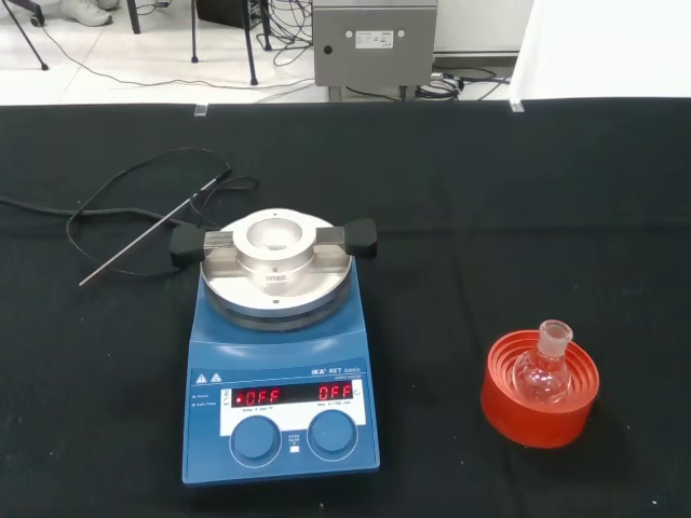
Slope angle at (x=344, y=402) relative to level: 15°
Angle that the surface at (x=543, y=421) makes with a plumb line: 2°
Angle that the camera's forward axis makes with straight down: 49°
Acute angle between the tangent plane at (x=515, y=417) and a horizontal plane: 88°
